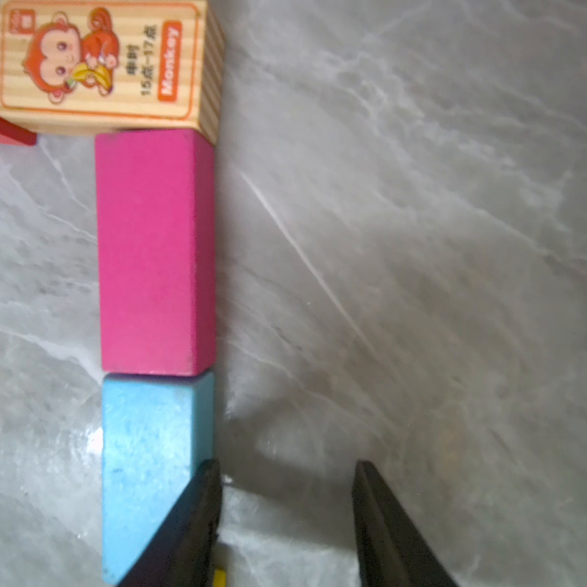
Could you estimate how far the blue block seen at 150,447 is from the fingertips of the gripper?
about 4.0 centimetres
